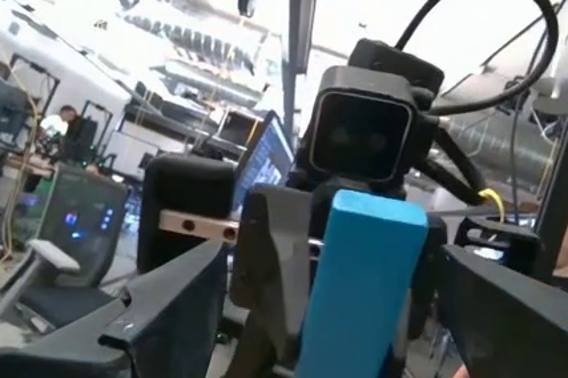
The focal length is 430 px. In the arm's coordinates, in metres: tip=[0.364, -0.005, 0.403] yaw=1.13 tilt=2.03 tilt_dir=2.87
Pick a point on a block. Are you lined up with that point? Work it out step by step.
Block: at (357, 298)
Where the gripper would land if lowered vertically: (340, 264)
Gap right in the picture ≈ 0.009 m
Gap up in the picture ≈ 0.010 m, ignoring height (the point only appears below the landing spot because of the viewpoint)
Picture right, in the arm's axes = (cos(yaw), sin(yaw)) = (cos(1.13), sin(1.13)) = (0.427, 0.904)
Picture up, in the arm's axes = (-sin(yaw), cos(yaw)) = (-0.904, 0.427)
Move = gap right · picture right + gap up · picture up = 0.009 · (0.427, 0.904) + 0.010 · (-0.904, 0.427) = (-0.005, 0.012) m
Goal = tip + move = (0.364, -0.005) + (-0.005, 0.012) = (0.359, 0.007) m
Length of the move = √((-0.005)² + 0.012²) = 0.013 m
Lined up (within 0.02 m)? 0.013 < 0.02, so yes
